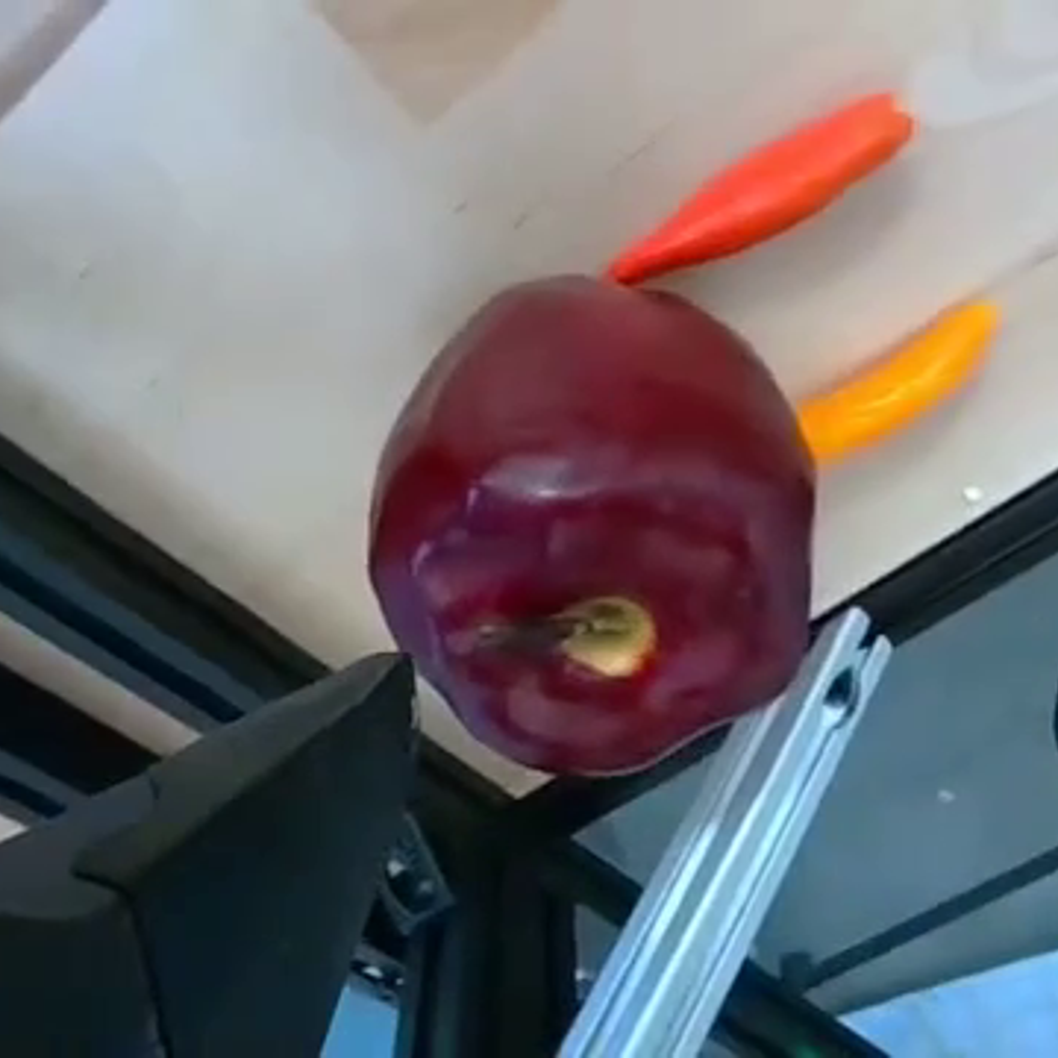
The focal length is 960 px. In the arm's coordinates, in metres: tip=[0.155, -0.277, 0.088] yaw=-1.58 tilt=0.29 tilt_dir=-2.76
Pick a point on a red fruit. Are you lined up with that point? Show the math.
Red fruit: at (592, 483)
Going straight down, the gripper lands at: (713, 564)
Gap right in the image ~ -0.016 m
Gap up in the image ~ 0.012 m
Image right, in the arm's axes = (cos(yaw), sin(yaw)) = (cos(-1.58), sin(-1.58)) = (-0.009, -1.000)
Image up, in the arm's axes = (-sin(yaw), cos(yaw)) = (1.000, -0.009)
Move = gap right * image right + gap up * image up = -0.016 * (-0.009, -1.000) + 0.012 * (1.000, -0.009) = (0.012, 0.016) m
Target = tip + move = (0.155, -0.277) + (0.012, 0.016) = (0.167, -0.261) m
Distance to move = sqrt(0.012**2 + 0.016**2) = 0.02000 m
Lined up (within 0.02 m)? 0.02000 >= 0.02, so no
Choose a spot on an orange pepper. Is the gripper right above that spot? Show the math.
Orange pepper: at (794, 174)
Going straight down, the gripper lands at: (713, 564)
Gap right in the image ~ 0.025 m
Gap up in the image ~ 0.033 m
Image right, in the arm's axes = (cos(yaw), sin(yaw)) = (cos(-1.58), sin(-1.58)) = (-0.009, -1.000)
Image up, in the arm's axes = (-sin(yaw), cos(yaw)) = (1.000, -0.009)
Move = gap right * image right + gap up * image up = 0.025 * (-0.009, -1.000) + 0.033 * (1.000, -0.009) = (0.033, -0.025) m
Target = tip + move = (0.155, -0.277) + (0.033, -0.025) = (0.188, -0.302) m
Distance to move = sqrt(0.033**2 + (-0.025)**2) = 0.041 m
Lined up (within 0.02 m)? 0.041 >= 0.02, so no
